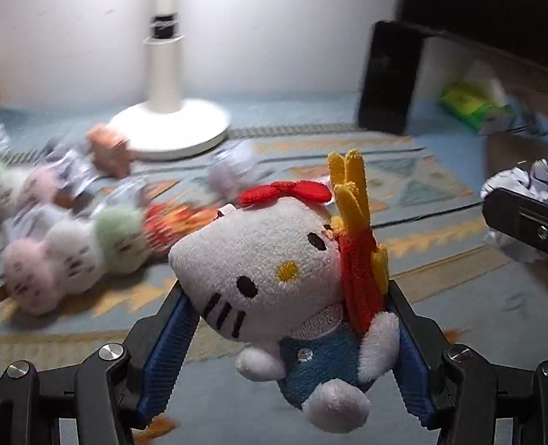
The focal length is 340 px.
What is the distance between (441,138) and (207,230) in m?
0.489

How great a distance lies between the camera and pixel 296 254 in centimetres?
9.3

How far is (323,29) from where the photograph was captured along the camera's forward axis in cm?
46.2

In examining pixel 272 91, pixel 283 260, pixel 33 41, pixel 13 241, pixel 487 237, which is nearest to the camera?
pixel 283 260

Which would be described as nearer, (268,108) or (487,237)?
(487,237)

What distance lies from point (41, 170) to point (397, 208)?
341 millimetres

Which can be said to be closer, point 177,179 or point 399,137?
point 177,179

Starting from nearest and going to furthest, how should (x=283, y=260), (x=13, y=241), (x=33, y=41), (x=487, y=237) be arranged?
(x=283, y=260) < (x=13, y=241) < (x=487, y=237) < (x=33, y=41)

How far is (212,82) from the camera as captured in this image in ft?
1.550

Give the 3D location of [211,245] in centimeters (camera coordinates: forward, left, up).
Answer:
(10.0, 1.9, -0.7)

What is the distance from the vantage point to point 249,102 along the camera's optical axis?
0.494 m

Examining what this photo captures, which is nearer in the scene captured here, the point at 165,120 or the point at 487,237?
the point at 487,237

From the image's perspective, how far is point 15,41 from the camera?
327 millimetres

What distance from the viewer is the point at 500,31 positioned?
0.412 meters

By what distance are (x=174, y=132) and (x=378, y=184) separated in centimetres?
23.9

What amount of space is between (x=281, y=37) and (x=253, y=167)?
0.953 ft

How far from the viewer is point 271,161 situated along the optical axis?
0.373 meters

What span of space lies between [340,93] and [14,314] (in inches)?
21.59

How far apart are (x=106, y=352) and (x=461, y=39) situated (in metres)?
0.566

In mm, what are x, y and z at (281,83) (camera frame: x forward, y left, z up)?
(504, -11, 218)

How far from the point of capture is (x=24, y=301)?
0.583 feet

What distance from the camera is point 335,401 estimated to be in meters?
0.075

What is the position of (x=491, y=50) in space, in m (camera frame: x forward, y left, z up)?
(0.438, -0.372, 0.287)
